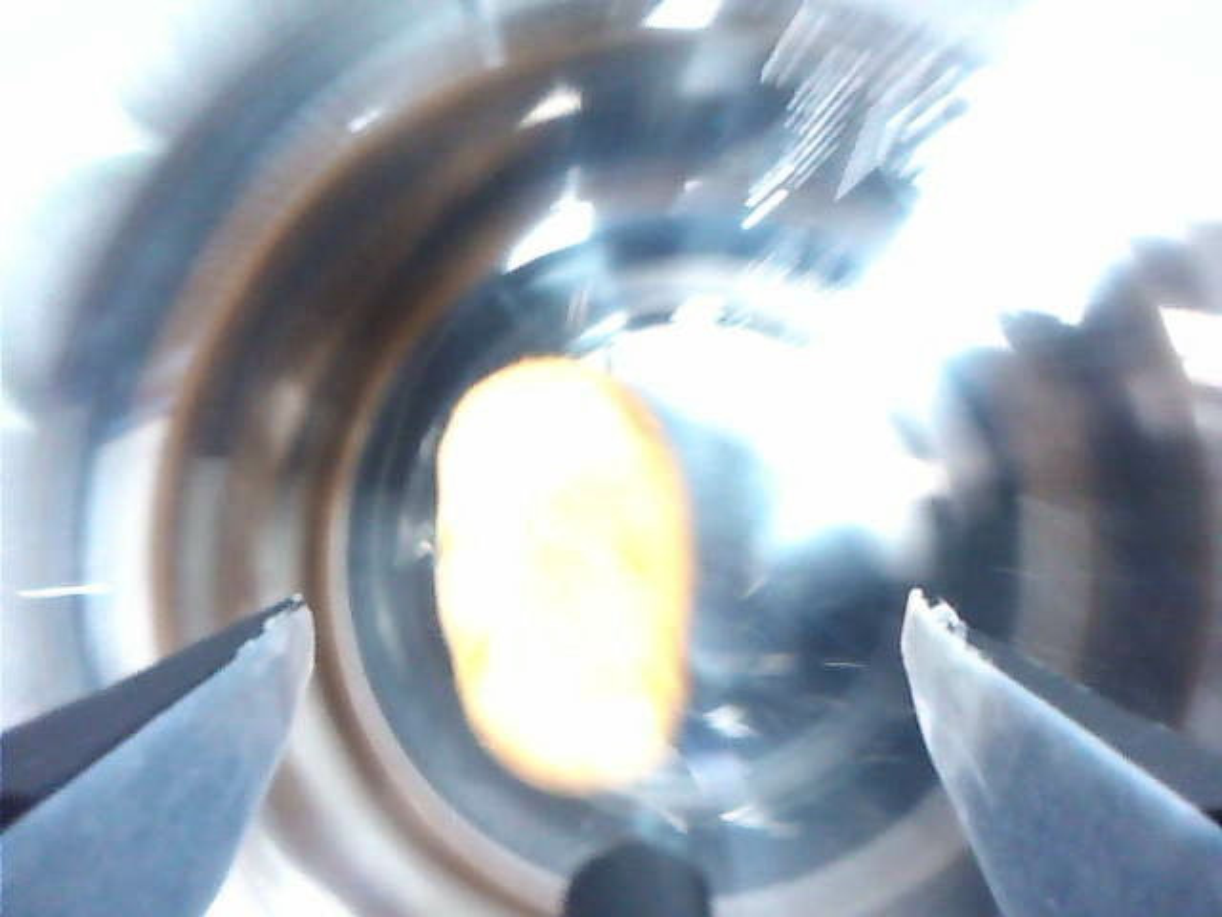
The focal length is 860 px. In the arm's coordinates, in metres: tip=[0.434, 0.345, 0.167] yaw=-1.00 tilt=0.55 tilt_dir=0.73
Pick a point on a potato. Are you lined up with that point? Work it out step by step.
Potato: pixel (564, 574)
Going straight down, the gripper lands at: (652, 647)
Error right in the image ≈ -0.018 m
Error up in the image ≈ 0.015 m
Image right, in the arm's axes = (cos(yaw), sin(yaw)) = (cos(-1.00), sin(-1.00)) = (0.540, -0.841)
Image up, in the arm's axes = (-sin(yaw), cos(yaw)) = (0.841, 0.540)
Move = error right × image right + error up × image up = -0.018 × (0.540, -0.841) + 0.015 × (0.841, 0.540) = (0.003, 0.023) m
New position = tip + move = (0.434, 0.345) + (0.003, 0.023) = (0.437, 0.368) m
Distance to move = √(0.003² + 0.023²) = 0.023 m
Lined up (within 0.02 m)? 0.023 ≥ 0.02, so no
